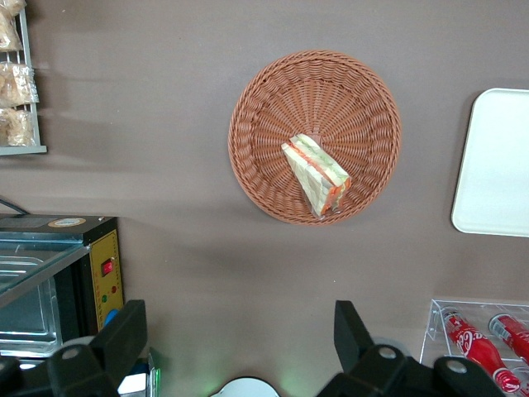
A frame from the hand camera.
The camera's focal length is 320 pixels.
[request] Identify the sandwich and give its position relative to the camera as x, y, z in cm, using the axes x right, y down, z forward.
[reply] (8.8, -3.2, 48.9)
